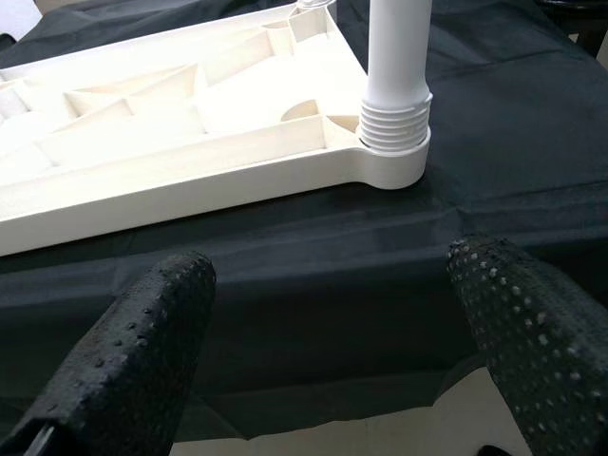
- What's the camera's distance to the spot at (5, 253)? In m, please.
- It's about 0.320 m away.
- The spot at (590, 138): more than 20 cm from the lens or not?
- yep
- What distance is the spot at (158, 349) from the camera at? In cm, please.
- Depth: 6.5 cm.
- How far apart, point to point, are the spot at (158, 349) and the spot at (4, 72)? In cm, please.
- About 59.1 cm apart.
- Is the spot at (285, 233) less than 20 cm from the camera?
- nope
